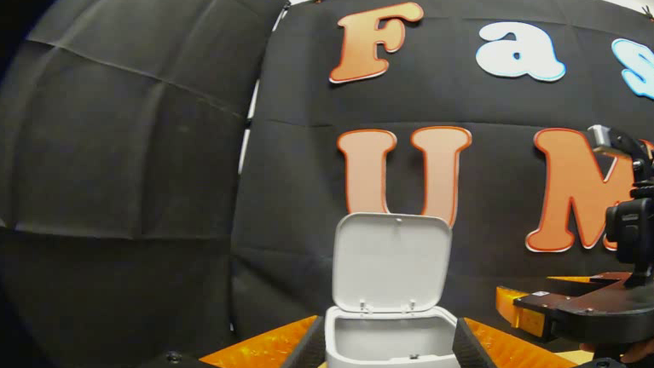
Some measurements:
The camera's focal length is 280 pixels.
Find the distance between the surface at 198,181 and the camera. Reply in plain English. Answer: I'd say 67.0 cm.
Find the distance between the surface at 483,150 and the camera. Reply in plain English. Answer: I'd say 54.5 cm.
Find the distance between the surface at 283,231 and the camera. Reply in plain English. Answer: I'd say 76.0 cm.
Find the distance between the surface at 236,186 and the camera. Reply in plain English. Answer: I'd say 80.0 cm.
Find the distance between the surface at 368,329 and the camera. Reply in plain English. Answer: I'd say 45.7 cm.
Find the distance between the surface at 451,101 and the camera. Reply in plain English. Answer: I'd say 60.8 cm.
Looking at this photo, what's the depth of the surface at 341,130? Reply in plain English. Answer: Around 74.8 cm.
